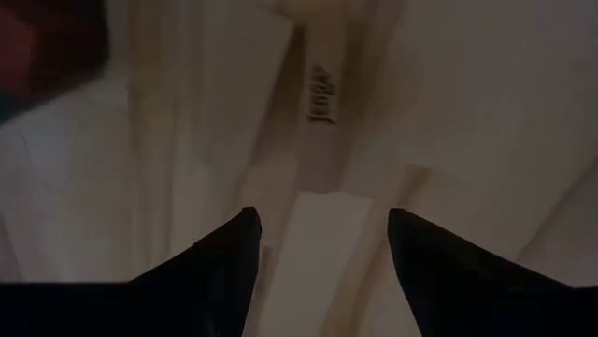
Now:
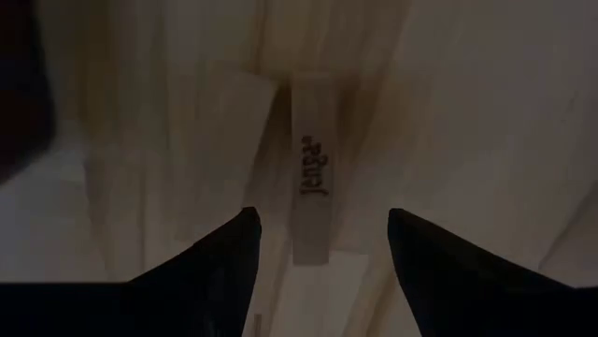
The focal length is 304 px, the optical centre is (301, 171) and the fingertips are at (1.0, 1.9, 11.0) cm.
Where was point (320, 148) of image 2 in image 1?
[329, 78]
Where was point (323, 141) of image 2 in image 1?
[332, 72]
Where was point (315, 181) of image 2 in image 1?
[323, 109]
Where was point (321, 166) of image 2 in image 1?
[329, 95]
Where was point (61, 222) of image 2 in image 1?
[106, 140]
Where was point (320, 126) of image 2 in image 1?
[328, 57]
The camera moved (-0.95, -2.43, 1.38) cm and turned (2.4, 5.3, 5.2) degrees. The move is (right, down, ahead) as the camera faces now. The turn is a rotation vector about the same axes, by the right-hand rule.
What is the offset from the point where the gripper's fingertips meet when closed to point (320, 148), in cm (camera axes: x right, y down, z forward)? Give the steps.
Match in image 1: (329, 78)
Lens distortion: small
Without the rotation = (329, 78) rotated by (-2.4, -5.3, -5.2) degrees = (293, 91)
Parallax in y = 91 - 148 = -57 px
Pixels from centre = 91 - 171 = -80 px
Depth = (focal length × move down - pixels from centre × move ahead) / parallax = (304 × (-2.43) - (-80) × 1.38) / (-57) = (-738.72 - (-110.4)) / (-57) = -628.32 / (-57) = 11.0 cm
Right of the camera = (x - centre x) × depth / focal length = (320 - 301) × 11.0 / 304 = 0.7 cm
Down from the camera = (y - centre y) × depth / focal length = (148 - 171) × 11.0 / 304 = -0.8 cm
Offset = (right, down, depth) - fingertips = (0.7, -0.8, 11.0) - (1.0, 1.9, 11.0) = (-0.3, -2.7, 0.0) cm
Is that point where the fingertips would close? no
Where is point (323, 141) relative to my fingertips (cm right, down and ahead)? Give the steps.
Match in image 1: (332, 72)
Lens distortion: small
Without the rotation = (332, 72) rotated by (-2.4, -5.3, -5.2) degrees = (295, 85)
Parallax in y = 85 - 141 = -56 px
Pixels from centre = 85 - 171 = -86 px
Depth = (focal length × move down - pixels from centre × move ahead) / parallax = (304 × (-2.43) - (-86) × 1.38) / (-56) = (-738.72 - (-118.68)) / (-56) = -620.04 / (-56) = 11.1 cm
Right of the camera = (x - centre x) × depth / focal length = (323 - 301) × 11.1 / 304 = 0.8 cm
Down from the camera = (y - centre y) × depth / focal length = (141 - 171) × 11.1 / 304 = -1.1 cm
Offset = (right, down, depth) - fingertips = (0.8, -1.1, 11.1) - (1.0, 1.9, 11.0) = (-0.2, -3.0, 0.1) cm
Is that point where the fingertips would close? no
